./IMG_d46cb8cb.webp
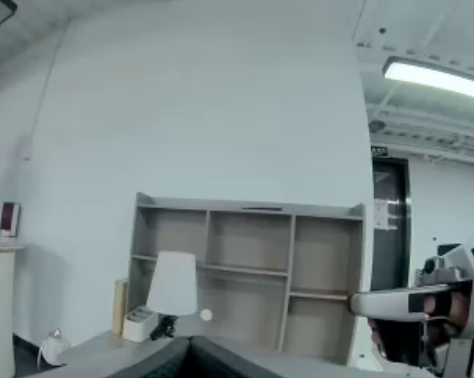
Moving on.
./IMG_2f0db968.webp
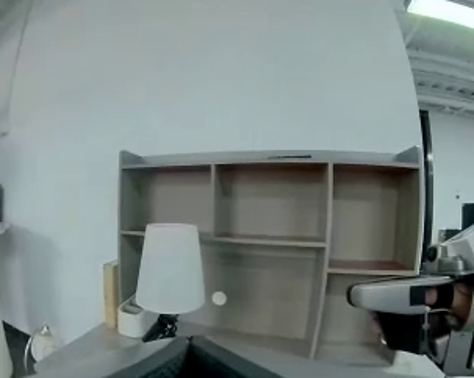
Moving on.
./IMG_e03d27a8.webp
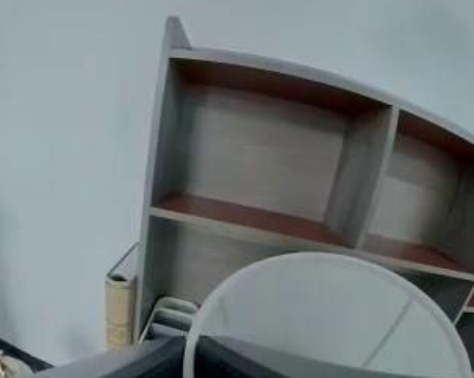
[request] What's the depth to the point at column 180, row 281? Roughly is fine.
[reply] 48 cm.
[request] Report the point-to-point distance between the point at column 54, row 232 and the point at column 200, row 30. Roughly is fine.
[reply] 55 cm.
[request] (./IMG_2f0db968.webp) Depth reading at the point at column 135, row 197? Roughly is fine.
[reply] 79 cm.
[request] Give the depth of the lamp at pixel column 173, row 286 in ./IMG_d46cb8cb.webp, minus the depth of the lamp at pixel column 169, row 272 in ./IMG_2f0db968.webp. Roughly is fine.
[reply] 18 cm.
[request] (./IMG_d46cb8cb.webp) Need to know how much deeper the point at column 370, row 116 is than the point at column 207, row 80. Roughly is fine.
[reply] 176 cm.
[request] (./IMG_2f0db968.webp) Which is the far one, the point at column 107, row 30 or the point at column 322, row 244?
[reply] The point at column 107, row 30.
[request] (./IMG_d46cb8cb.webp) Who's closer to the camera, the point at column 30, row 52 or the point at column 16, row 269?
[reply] The point at column 16, row 269.
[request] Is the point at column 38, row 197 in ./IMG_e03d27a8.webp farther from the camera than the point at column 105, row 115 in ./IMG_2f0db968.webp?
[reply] No.
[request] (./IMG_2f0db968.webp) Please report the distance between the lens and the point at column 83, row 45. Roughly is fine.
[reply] 97 cm.
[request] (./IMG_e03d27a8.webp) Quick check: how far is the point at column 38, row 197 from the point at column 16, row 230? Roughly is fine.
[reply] 14 cm.
